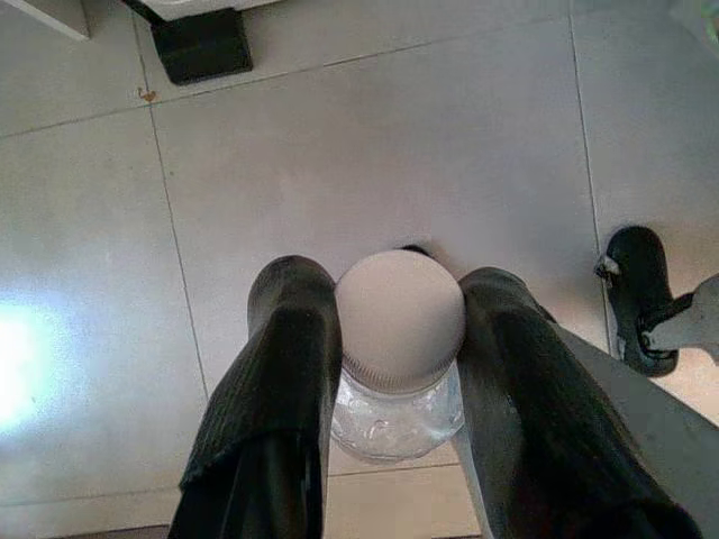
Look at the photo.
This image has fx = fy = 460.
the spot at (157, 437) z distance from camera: 709 mm
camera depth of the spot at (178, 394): 697 mm
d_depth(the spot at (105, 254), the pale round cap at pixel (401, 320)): 599 mm
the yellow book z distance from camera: Not found
